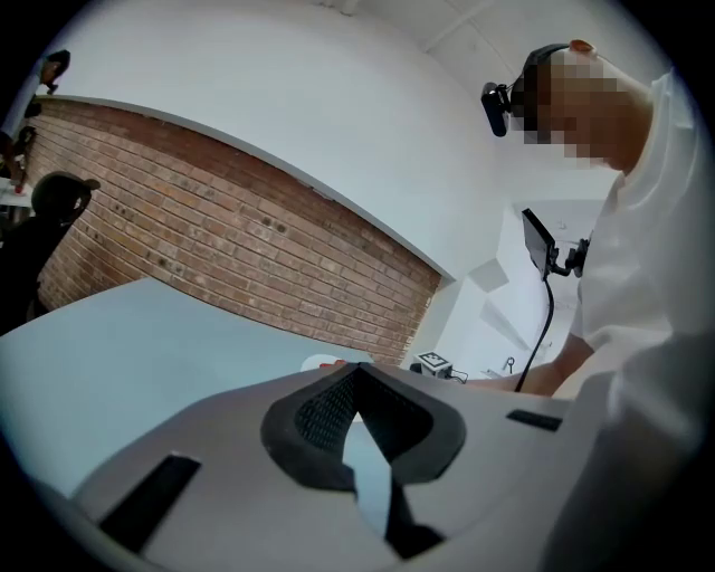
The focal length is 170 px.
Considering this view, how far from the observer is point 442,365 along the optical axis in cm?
29.4

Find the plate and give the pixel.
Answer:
(321, 360)

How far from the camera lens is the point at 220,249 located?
593 mm

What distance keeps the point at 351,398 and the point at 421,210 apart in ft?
2.976

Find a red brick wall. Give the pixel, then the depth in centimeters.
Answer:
[223, 245], 59.7 centimeters

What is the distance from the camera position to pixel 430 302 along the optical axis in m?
1.161

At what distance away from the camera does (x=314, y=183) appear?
24.61 inches

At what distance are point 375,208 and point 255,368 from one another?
75.7cm

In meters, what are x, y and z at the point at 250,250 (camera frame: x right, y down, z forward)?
(-0.457, -0.145, 0.649)

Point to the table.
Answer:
[135, 336]

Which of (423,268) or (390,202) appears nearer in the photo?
(390,202)

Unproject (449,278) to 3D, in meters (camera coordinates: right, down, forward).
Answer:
(0.624, -0.038, 1.057)

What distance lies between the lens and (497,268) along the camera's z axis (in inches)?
35.86

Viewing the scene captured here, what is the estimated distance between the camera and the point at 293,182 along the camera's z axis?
664 mm

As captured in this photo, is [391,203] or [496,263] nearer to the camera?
[391,203]

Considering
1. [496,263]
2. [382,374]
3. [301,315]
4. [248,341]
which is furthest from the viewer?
[496,263]

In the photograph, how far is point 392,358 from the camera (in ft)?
3.652

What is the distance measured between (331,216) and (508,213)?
1.189 m

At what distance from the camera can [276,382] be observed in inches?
3.08

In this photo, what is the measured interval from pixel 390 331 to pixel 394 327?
0.126ft
